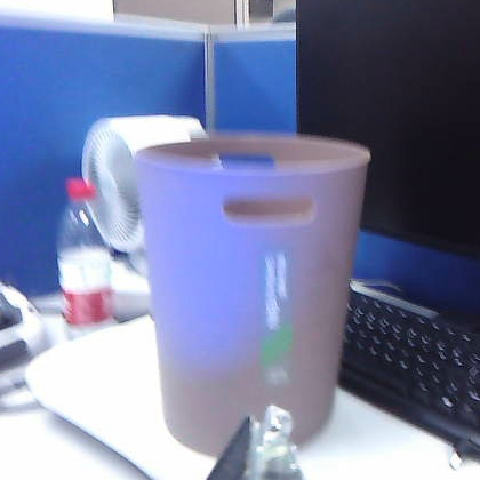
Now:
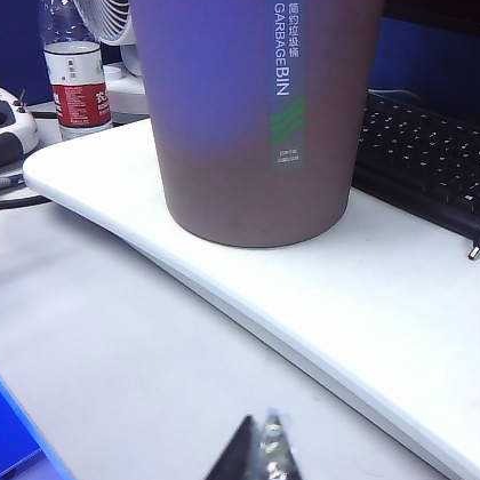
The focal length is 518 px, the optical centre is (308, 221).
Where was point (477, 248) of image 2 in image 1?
[458, 458]
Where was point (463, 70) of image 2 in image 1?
[436, 267]
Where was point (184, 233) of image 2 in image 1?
[175, 444]
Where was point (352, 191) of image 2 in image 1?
[338, 392]
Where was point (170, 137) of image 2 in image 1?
[171, 357]
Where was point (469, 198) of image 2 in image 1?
[447, 403]
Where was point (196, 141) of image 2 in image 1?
[194, 362]
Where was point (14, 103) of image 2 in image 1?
[25, 304]
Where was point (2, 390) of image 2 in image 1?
out of view
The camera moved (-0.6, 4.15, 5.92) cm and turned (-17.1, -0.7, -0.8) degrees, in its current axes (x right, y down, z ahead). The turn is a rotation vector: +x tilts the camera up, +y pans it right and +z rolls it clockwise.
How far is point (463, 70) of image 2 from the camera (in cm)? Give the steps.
Match in image 1: (436, 267)
Lens distortion: small
Without the rotation = (436, 267) rotated by (17.1, 0.7, 0.8) degrees = (446, 112)
Parallax in y = 112 - 70 = 42 px
Pixels from centre = 112 - 221 = -109 px
Depth = (focal length * move down - pixels from centre * move ahead) / parallax = (518 * 4.15 - (-109) * 5.92) / 42 = (2149.7 - (-645.28)) / 42 = 2794.98 / 42 = 66.5 cm
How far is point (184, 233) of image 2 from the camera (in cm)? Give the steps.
Match in image 1: (175, 444)
Lens distortion: small
Without the rotation = (175, 444) rotated by (17.1, 0.7, 0.8) degrees = (190, 275)
Parallax in y = 275 - 233 = 42 px
Pixels from centre = 275 - 221 = 54 px
Depth = (focal length * move down - pixels from centre * move ahead) / parallax = (518 * 4.15 - 54 * 5.92) / 42 = (2149.7 - 319.68) / 42 = 1830.02 / 42 = 43.6 cm
